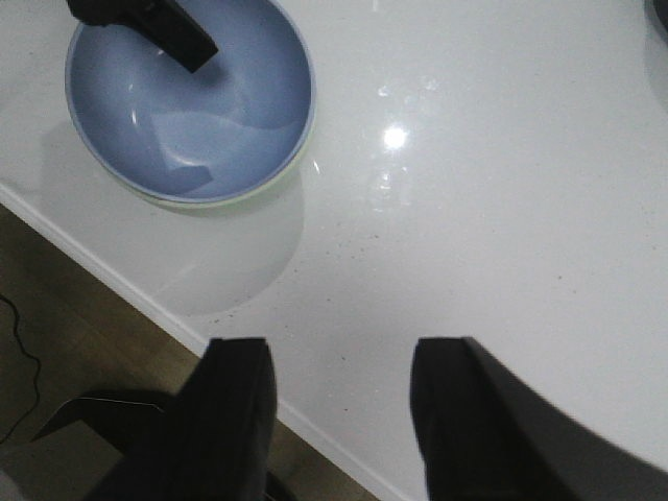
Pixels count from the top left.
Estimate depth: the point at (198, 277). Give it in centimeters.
32.8 cm
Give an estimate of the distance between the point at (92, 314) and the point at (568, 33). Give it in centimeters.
97.5 cm
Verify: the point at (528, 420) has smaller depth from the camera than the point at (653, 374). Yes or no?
yes
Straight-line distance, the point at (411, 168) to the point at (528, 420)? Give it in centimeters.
28.9 cm
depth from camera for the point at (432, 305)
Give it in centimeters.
32.3 cm
